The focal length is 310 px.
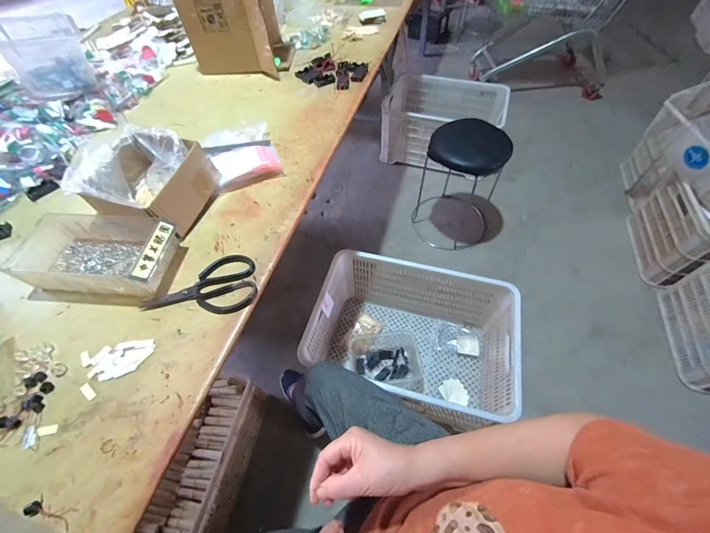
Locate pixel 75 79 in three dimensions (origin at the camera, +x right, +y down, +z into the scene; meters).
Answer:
(-0.760, -0.509, 0.836)

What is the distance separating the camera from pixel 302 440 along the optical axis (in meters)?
1.11

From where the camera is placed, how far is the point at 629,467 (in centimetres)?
24.9

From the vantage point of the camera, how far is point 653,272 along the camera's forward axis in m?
1.32

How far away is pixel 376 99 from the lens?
1.72 metres

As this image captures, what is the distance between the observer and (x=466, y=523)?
284mm

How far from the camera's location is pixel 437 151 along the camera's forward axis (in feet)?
3.92

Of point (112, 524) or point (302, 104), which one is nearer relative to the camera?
point (112, 524)

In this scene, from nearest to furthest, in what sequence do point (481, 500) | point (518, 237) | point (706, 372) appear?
point (481, 500) → point (706, 372) → point (518, 237)

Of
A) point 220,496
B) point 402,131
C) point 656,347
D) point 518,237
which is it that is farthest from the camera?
point 402,131

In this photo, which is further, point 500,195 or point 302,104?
point 500,195

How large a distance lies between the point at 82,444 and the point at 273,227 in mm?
414

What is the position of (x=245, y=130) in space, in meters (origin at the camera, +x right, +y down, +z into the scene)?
(-0.268, -0.335, 0.756)

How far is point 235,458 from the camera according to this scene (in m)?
0.95

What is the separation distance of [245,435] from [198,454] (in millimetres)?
149

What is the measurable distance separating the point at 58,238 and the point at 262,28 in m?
0.72

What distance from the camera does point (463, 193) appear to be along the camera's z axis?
1.61m

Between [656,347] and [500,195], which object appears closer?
[656,347]

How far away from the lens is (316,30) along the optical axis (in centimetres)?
107.7

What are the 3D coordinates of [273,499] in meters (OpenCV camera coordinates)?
(-0.261, 0.745, 0.985)

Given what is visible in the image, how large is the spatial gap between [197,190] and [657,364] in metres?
1.62

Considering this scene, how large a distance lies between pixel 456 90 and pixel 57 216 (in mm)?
1899

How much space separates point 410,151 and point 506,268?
0.83 metres
